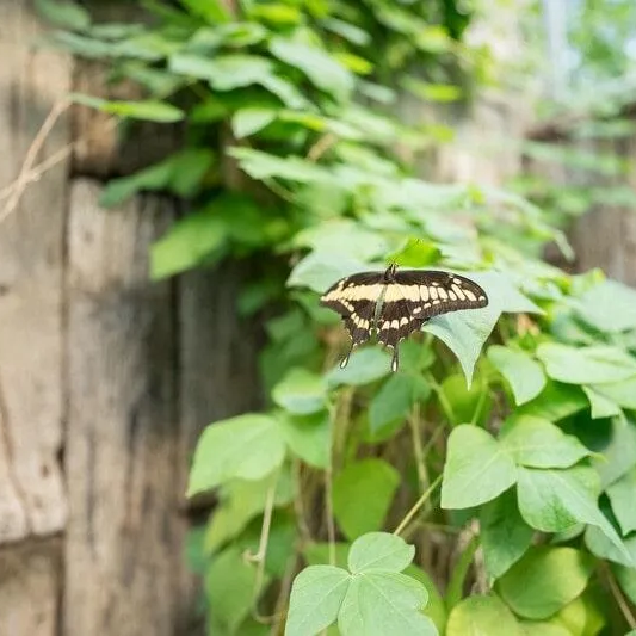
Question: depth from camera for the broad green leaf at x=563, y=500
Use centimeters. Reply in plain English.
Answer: It's about 48.2 cm away.

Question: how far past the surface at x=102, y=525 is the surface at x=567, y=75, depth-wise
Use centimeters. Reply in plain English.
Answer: Looks like 60.7 cm.

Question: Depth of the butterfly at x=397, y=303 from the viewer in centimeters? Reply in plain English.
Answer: 46.8 cm, roughly.

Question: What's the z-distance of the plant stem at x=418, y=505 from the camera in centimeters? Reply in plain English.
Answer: Somewhere near 53.1 cm.

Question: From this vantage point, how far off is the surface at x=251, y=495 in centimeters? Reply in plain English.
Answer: It's 67.7 cm away.

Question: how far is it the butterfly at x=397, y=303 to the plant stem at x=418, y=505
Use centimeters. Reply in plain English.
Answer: Roughly 15.6 cm.

